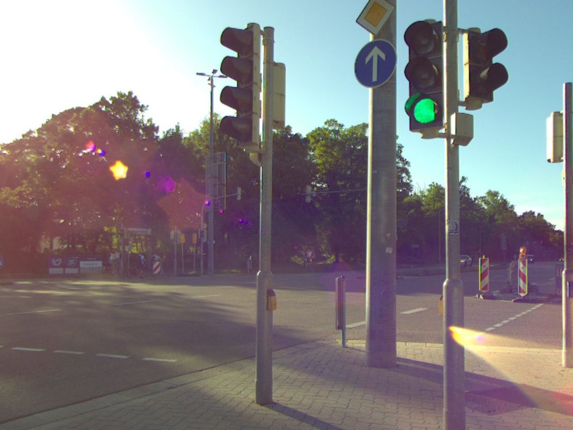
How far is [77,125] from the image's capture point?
56.2 m

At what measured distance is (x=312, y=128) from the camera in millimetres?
73998

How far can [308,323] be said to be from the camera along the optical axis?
9732 mm

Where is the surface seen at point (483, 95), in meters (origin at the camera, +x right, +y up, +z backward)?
(1.59, 0.93, -4.25)

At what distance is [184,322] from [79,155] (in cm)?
4848

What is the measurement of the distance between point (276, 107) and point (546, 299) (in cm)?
1333

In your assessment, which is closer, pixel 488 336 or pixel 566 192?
pixel 566 192

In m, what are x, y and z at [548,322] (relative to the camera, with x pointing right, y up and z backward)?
(5.22, -2.06, -10.30)

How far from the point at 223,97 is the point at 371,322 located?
328 centimetres

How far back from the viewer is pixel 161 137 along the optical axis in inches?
2051

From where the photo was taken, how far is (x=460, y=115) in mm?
4079

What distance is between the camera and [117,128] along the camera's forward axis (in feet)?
184

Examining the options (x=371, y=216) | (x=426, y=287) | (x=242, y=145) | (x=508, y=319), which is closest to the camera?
(x=242, y=145)

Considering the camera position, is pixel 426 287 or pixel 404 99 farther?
pixel 426 287

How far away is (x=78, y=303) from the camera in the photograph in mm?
12946

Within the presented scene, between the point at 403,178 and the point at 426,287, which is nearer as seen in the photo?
the point at 426,287

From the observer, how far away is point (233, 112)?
16.0 feet

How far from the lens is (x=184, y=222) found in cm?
5016

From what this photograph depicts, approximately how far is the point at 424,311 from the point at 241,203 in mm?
45357

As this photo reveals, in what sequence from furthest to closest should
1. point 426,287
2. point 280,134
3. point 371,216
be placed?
point 280,134
point 426,287
point 371,216

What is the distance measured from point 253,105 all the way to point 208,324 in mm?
5580

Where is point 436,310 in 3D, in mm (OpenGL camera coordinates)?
(1231, -750, -4241)

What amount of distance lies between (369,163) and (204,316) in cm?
546
